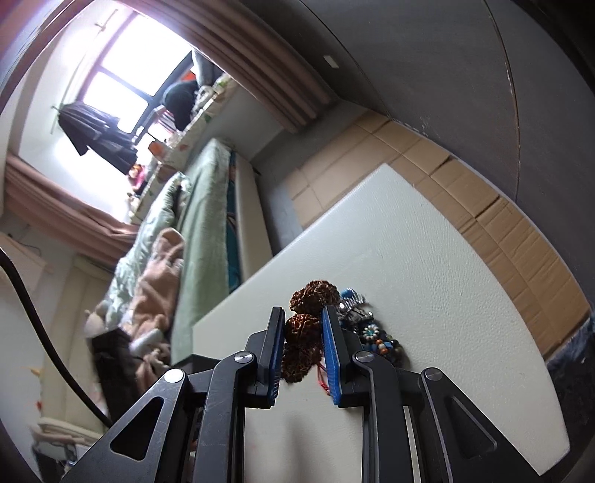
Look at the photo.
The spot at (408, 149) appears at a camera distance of 31.4in.
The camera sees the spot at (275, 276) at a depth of 12.1in.
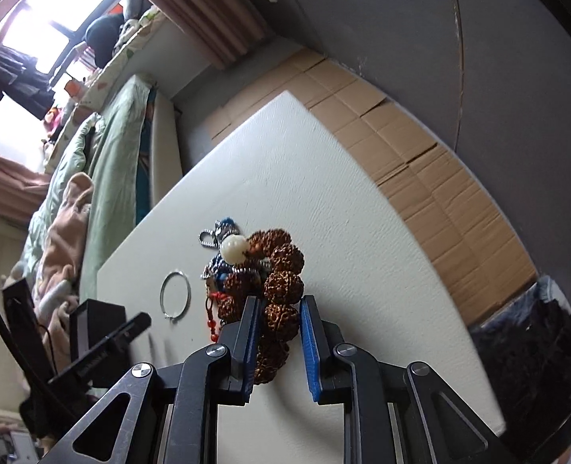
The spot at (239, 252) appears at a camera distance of 5.7in.
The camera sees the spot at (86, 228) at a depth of 18.0in.
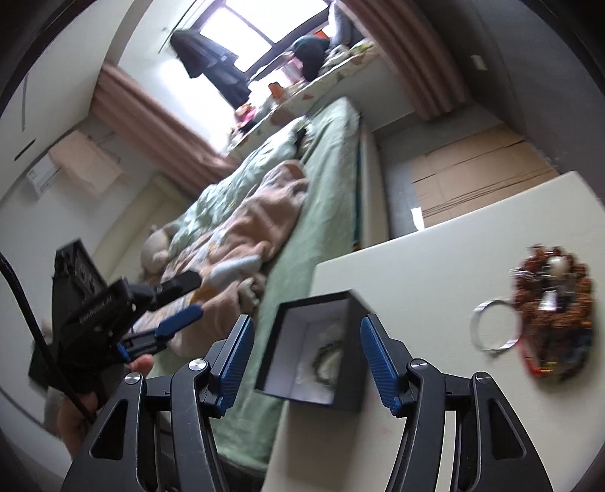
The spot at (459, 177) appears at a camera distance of 32.7in.
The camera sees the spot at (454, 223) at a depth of 9.6in.
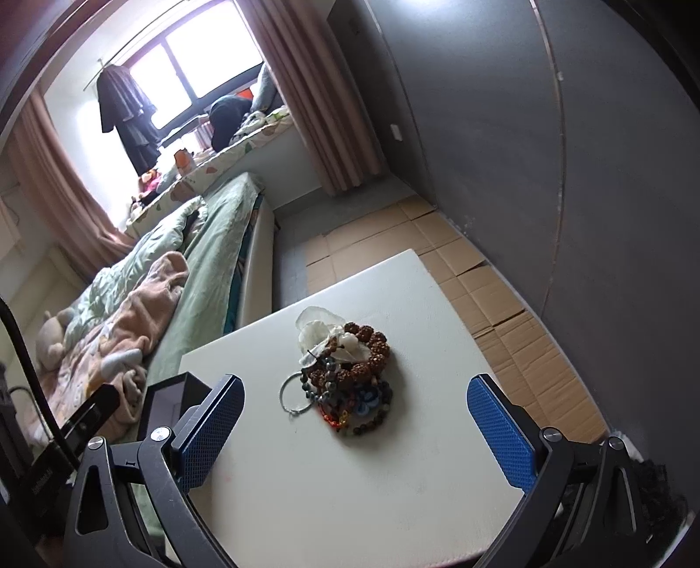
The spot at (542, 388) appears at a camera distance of 21.0in.
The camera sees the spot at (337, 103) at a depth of 49.1in.
